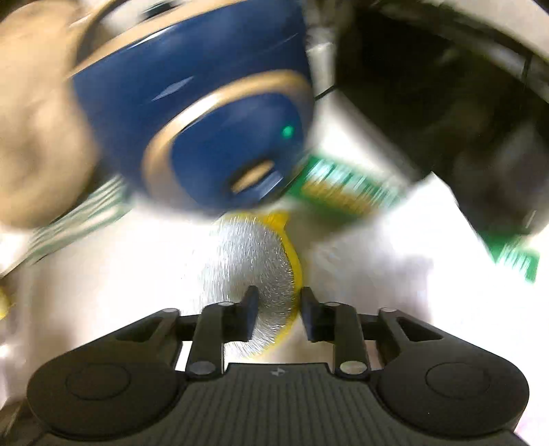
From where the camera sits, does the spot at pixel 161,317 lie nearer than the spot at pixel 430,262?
yes

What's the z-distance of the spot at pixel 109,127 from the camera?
~10.5 cm

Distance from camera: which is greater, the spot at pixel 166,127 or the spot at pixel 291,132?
the spot at pixel 291,132

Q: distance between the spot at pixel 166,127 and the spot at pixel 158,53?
~3.9 cm

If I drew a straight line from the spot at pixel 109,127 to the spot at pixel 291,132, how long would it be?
~10.4 cm

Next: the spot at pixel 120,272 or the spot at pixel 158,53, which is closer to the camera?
the spot at pixel 158,53

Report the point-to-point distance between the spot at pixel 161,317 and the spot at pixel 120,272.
~20.5 cm

